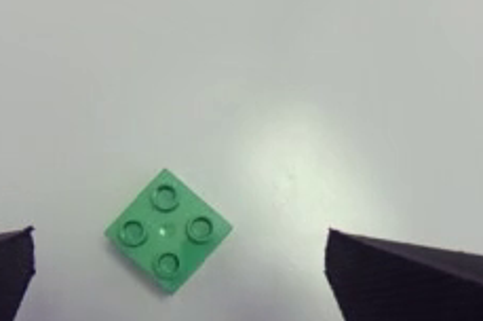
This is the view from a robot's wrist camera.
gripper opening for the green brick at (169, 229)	0.031 m.
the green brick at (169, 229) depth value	0.157 m.
